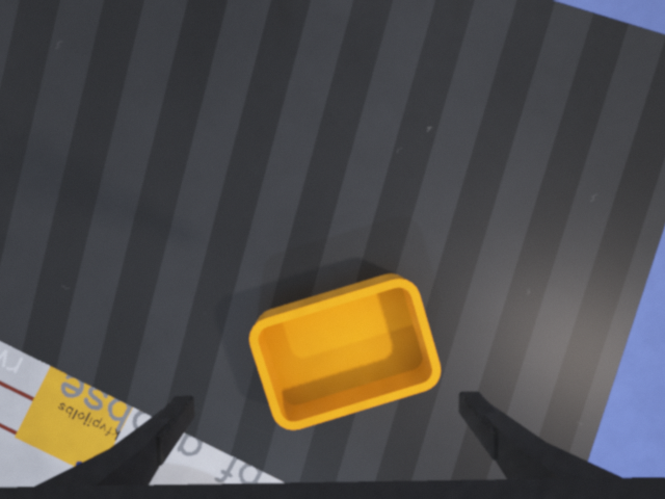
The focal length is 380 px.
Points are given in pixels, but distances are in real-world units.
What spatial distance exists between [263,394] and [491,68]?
0.278m

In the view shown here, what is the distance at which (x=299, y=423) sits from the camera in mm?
245

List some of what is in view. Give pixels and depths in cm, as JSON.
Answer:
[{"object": "tray", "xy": [344, 351], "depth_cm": 26.7}]

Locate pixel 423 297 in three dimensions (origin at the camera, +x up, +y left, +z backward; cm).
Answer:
(-3.4, -6.4, -27.0)

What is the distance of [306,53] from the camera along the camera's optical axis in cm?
25.6

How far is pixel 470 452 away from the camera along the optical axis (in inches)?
10.99

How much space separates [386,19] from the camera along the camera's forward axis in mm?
257

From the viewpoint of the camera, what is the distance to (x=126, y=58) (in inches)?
9.90

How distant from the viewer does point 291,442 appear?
273 millimetres

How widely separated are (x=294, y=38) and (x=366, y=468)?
1.005 feet

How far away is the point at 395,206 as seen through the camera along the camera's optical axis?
266 mm

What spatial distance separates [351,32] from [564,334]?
259mm

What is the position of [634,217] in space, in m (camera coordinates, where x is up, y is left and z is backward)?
(0.022, -0.213, -0.273)

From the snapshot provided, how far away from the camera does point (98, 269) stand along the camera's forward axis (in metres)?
0.259

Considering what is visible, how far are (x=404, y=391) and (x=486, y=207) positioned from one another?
138 mm
